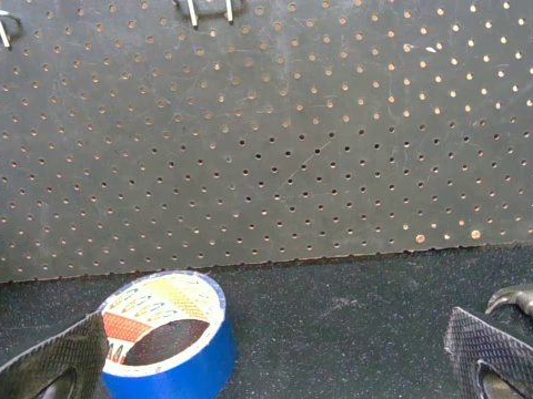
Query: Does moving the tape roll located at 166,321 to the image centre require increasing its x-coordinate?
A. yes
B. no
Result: A
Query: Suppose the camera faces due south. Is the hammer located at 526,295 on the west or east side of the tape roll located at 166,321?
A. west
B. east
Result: A
